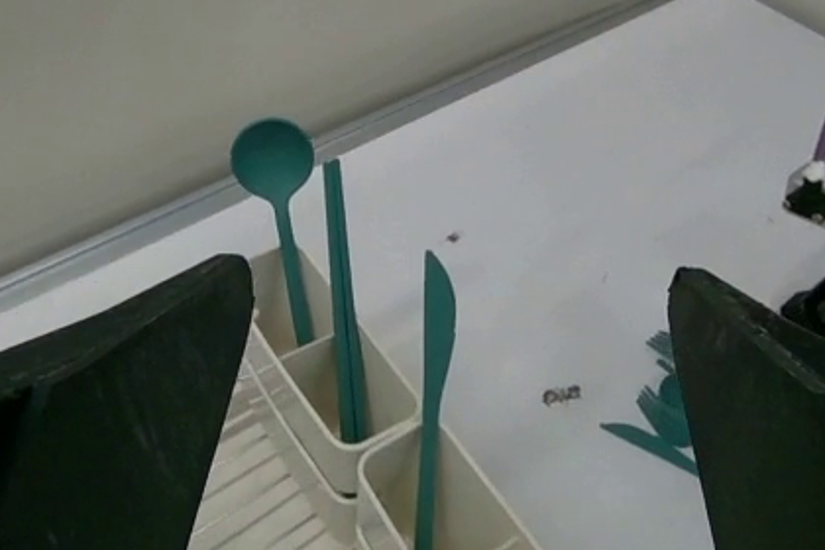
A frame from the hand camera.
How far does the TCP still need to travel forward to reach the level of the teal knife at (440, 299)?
93 millimetres
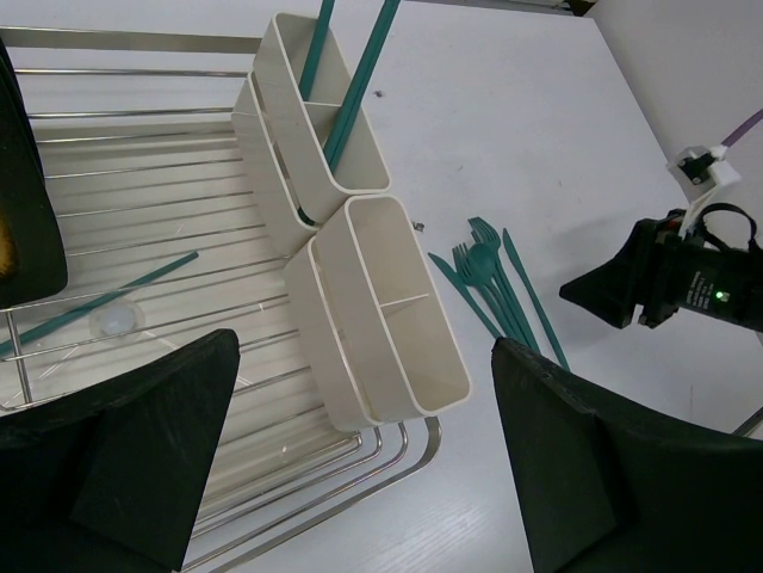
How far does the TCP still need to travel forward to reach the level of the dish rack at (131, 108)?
302 millimetres
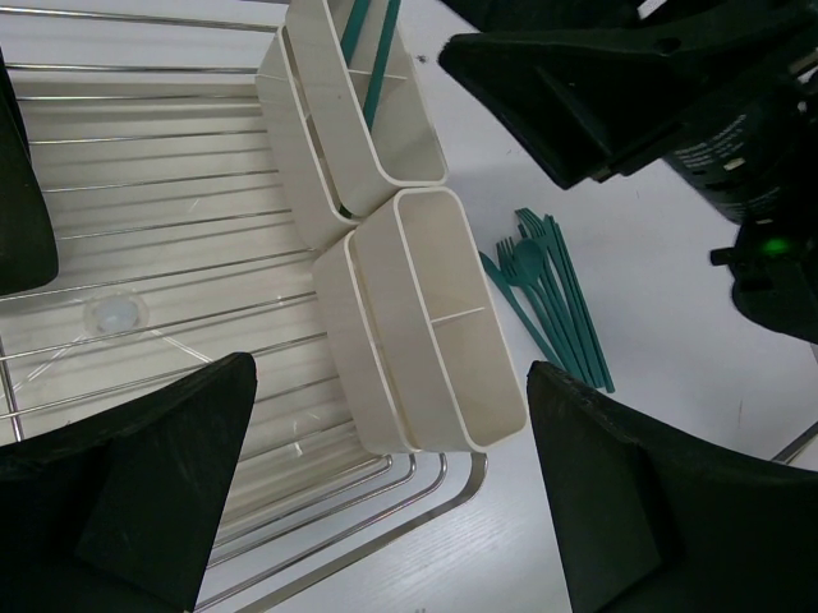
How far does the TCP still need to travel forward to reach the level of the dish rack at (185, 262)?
161 millimetres
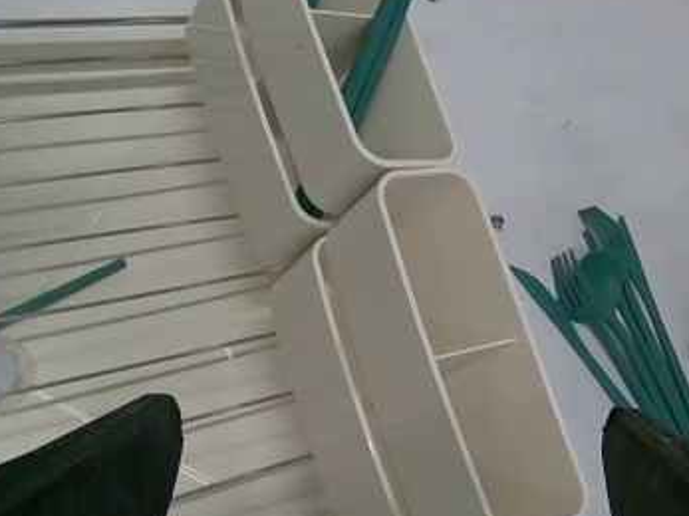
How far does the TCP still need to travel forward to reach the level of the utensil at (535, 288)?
259 millimetres
